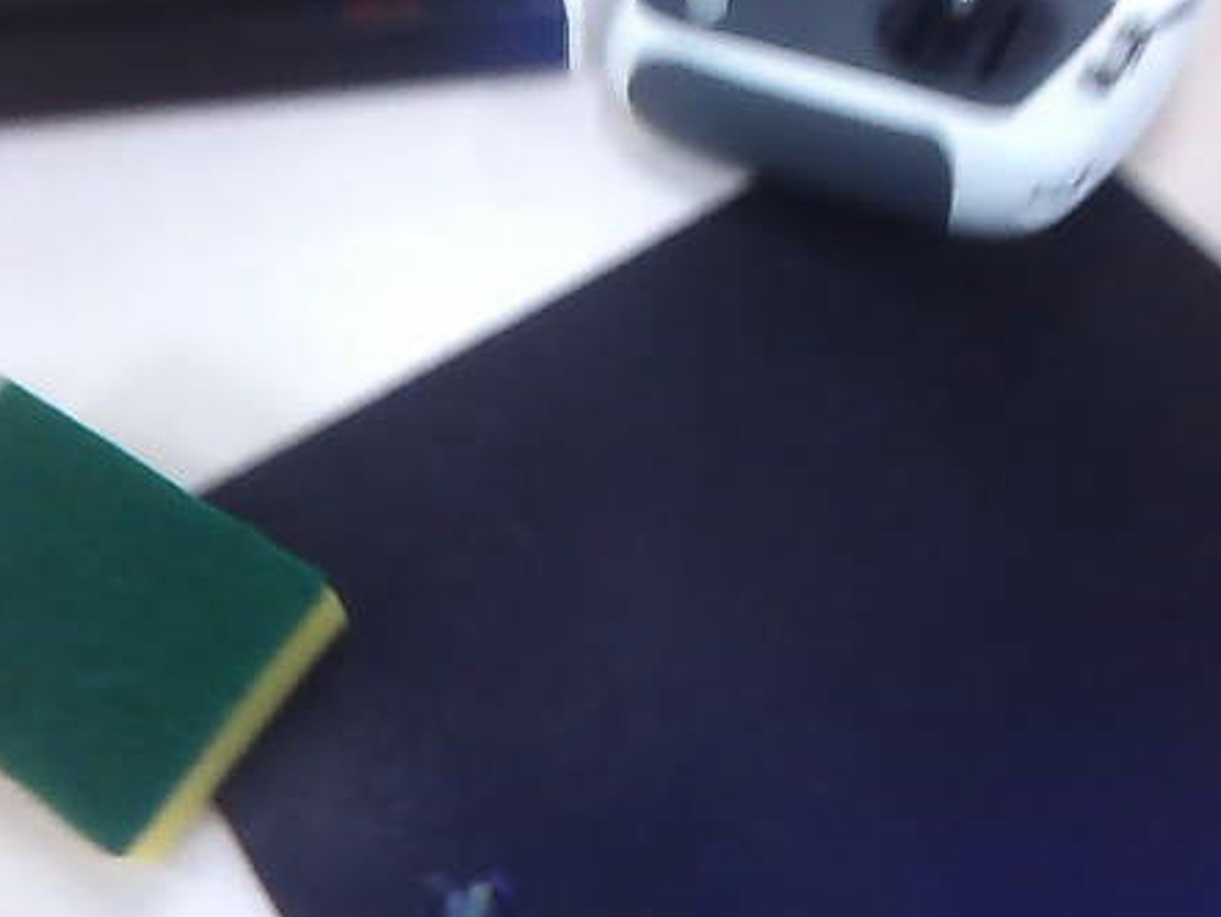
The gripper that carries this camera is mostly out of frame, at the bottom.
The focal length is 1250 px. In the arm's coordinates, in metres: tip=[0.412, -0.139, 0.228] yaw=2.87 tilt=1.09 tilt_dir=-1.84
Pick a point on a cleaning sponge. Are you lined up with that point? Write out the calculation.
Cleaning sponge: at (106, 633)
Spot straight below the gripper: below the image
Gap right in the image ≈ -0.097 m
Gap up in the image ≈ 0.088 m
Image right, in the arm's axes = (cos(yaw), sin(yaw)) = (cos(2.87), sin(2.87)) = (-0.963, 0.268)
Image up, in the arm's axes = (-sin(yaw), cos(yaw)) = (-0.268, -0.963)
Move = gap right × image right + gap up × image up = -0.097 × (-0.963, 0.268) + 0.088 × (-0.268, -0.963) = (0.070, -0.111) m
Goal = tip + move = (0.412, -0.139) + (0.070, -0.111) = (0.482, -0.250) m
Length of the move = √(0.070² + (-0.111)²) = 0.131 m
Lined up (within 0.02 m)? 0.131 ≥ 0.02, so no
